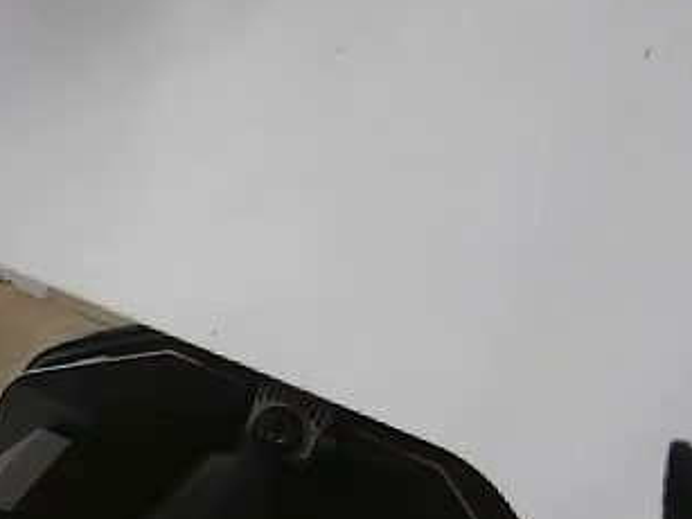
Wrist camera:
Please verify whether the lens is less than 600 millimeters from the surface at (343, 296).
Yes
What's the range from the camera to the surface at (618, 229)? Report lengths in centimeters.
That's 33.0 centimeters.
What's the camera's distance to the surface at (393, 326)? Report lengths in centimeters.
34.8 centimeters.
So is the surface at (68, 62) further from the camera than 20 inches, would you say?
No
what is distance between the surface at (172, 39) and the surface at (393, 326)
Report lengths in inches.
Approximately 4.5 inches.
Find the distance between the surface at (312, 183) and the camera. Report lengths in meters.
Close to 0.352 meters.
